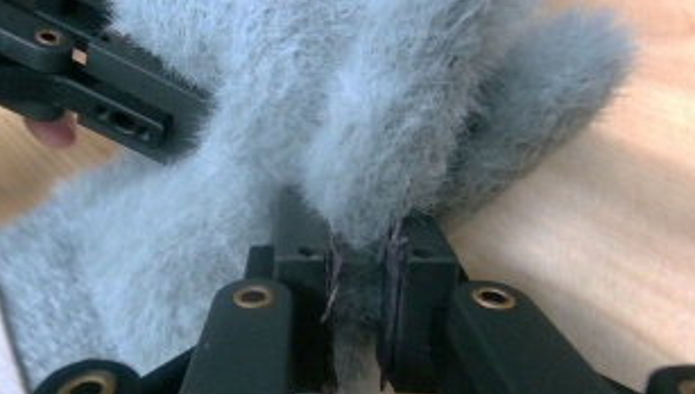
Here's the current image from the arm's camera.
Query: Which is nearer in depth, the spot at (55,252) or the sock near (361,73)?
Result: The sock near (361,73).
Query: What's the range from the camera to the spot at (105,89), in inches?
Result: 4.1 in.
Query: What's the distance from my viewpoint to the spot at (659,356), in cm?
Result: 12.3 cm.
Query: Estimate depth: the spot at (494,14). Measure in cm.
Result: 8.1 cm.
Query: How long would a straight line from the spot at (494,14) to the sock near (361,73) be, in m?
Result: 0.023 m.
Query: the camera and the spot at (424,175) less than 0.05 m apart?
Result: No.
